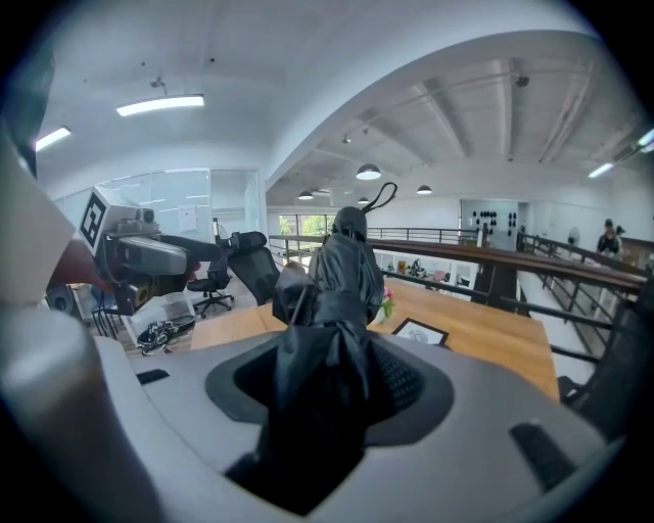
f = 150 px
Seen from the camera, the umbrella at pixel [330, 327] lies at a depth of 0.09 m.
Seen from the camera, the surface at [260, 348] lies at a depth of 0.07 m.
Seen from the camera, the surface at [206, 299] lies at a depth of 1.98 m.
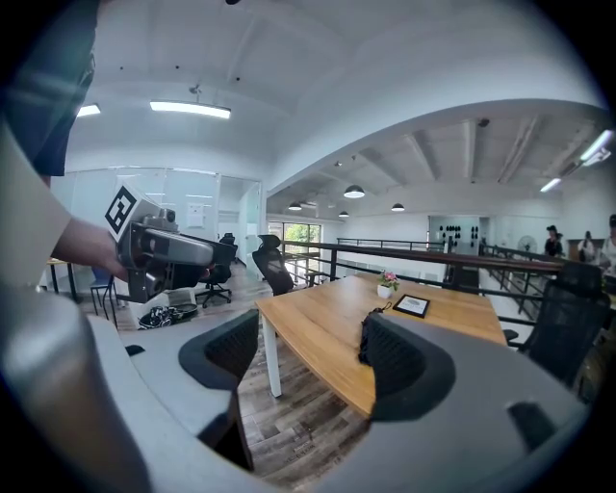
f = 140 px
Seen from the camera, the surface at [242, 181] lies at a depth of 3.10 m.
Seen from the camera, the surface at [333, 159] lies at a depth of 1.83 m.
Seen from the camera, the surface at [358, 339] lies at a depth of 0.42 m.
